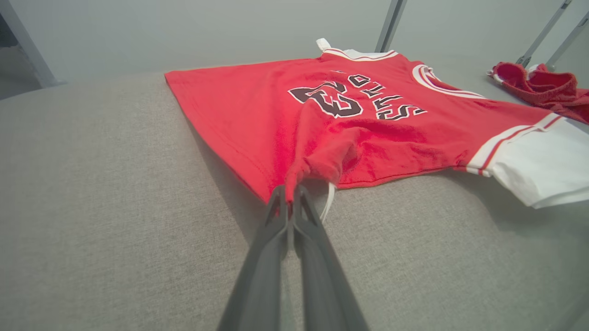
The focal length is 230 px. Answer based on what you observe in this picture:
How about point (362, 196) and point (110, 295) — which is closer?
point (110, 295)

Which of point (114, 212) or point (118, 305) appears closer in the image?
point (118, 305)

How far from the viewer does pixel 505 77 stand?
0.407 meters

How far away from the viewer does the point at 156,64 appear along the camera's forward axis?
591 mm

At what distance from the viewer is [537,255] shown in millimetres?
196

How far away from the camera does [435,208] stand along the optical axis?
0.206 meters

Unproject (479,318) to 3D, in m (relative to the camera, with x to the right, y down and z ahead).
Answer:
(0.138, 0.116, 0.161)

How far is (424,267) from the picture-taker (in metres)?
0.174

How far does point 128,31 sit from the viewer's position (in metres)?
0.516

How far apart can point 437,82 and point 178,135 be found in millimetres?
376

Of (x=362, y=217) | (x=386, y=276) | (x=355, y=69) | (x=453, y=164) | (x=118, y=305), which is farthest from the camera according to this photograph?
(x=355, y=69)

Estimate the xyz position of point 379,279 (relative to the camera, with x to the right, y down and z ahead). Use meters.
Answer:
(0.063, 0.086, 0.164)

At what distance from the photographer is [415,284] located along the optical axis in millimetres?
167

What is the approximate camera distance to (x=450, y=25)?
84.2 cm

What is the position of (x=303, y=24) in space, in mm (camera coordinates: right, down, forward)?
(32, -401, 659)

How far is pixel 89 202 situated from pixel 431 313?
0.892 ft

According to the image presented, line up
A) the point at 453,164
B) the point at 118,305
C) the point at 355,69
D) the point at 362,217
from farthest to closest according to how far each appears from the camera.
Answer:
the point at 355,69
the point at 453,164
the point at 362,217
the point at 118,305

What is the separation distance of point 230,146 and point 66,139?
17.4 centimetres

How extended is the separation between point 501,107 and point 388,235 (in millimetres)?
255

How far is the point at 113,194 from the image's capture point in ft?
0.601

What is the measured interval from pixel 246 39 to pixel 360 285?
66.1cm

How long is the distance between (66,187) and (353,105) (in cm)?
29.2

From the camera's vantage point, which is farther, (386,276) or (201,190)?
(201,190)
